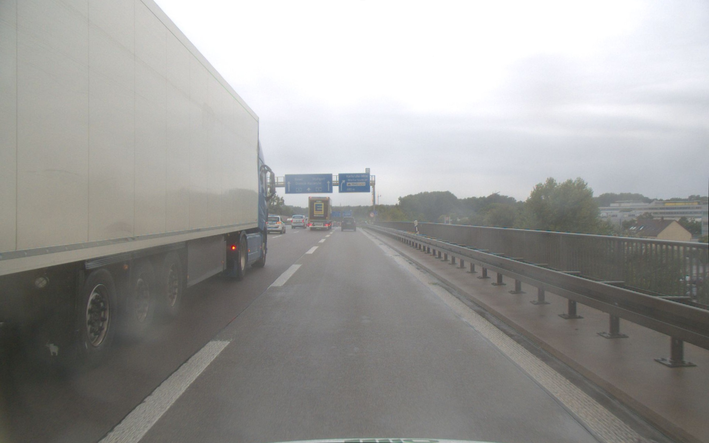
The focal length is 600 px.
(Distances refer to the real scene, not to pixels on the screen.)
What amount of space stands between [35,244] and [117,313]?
209 centimetres

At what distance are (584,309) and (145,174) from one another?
6.01 meters

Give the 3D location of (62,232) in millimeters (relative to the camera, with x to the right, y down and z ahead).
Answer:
(-2415, 109, 4834)

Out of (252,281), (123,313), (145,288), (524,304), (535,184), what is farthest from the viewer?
(535,184)

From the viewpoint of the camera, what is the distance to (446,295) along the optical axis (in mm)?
10994

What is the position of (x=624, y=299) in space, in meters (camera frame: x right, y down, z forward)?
(2.77, 0.82, 6.25)

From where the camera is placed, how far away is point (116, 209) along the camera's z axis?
5975 mm

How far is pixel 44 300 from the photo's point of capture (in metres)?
4.36

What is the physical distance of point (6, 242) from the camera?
4.07 metres

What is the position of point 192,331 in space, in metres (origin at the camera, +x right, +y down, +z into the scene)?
(-2.11, 1.36, 7.48)

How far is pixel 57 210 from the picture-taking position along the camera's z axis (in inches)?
187

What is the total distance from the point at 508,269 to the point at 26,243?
7.99 meters

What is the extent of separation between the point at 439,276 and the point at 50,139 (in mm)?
11228

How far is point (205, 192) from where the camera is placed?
985 centimetres

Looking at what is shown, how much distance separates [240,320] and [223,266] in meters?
4.52

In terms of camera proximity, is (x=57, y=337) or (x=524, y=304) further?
(x=524, y=304)

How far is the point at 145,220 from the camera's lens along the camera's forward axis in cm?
691

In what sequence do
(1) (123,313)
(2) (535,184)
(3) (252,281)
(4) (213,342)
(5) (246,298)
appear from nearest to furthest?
(1) (123,313) < (4) (213,342) < (5) (246,298) < (3) (252,281) < (2) (535,184)

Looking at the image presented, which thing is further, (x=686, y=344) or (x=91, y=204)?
(x=686, y=344)

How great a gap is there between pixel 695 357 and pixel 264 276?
10282 mm

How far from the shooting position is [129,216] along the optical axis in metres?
6.36

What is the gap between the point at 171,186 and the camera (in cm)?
797

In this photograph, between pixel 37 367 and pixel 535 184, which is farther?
pixel 535 184
